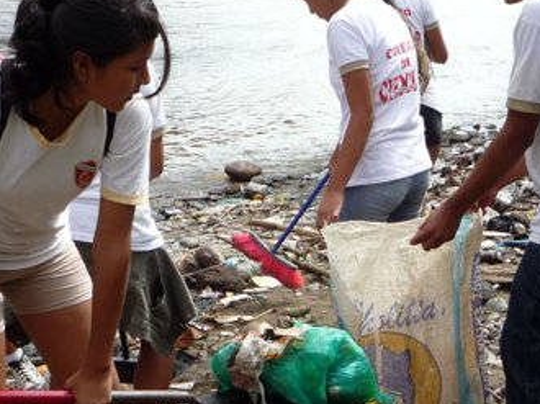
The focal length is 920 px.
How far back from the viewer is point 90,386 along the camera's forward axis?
2433mm

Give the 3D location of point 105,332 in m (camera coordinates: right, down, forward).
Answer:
(-0.44, 0.35, 2.45)

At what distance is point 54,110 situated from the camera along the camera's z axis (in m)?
2.31

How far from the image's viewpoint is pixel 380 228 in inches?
119

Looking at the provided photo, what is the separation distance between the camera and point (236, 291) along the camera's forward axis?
5485mm

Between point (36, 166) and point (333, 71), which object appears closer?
point (36, 166)

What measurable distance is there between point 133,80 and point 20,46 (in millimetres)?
269

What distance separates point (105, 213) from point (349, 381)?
866 mm

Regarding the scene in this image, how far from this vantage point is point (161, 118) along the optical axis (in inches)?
140

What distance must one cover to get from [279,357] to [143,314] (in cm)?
73

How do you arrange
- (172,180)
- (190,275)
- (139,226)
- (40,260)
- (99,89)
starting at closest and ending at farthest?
(99,89), (40,260), (139,226), (190,275), (172,180)

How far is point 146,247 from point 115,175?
2.71ft

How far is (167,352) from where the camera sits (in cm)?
333

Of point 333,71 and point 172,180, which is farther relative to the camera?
point 172,180

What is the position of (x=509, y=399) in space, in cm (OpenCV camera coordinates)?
(75, 62, 281)

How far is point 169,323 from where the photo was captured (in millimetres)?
3327

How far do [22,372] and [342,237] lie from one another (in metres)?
2.24

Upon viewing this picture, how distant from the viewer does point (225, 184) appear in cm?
945

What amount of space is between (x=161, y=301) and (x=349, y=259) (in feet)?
2.37

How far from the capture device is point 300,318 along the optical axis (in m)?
5.04

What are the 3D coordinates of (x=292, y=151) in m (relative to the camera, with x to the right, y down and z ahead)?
(0.27, -0.59, 11.02)

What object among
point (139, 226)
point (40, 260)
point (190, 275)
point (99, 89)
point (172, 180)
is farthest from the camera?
point (172, 180)

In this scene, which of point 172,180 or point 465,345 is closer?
point 465,345
